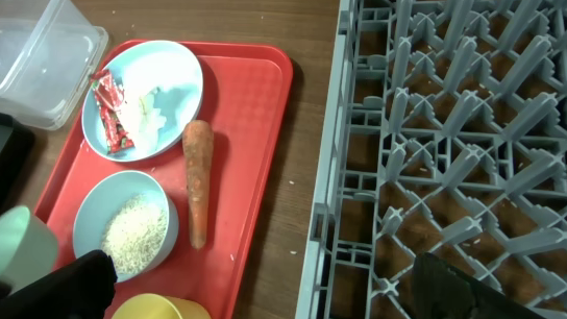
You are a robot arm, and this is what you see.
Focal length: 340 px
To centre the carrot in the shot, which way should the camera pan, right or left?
Left
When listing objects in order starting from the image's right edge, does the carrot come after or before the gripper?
After
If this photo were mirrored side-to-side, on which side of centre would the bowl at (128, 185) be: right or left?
Right
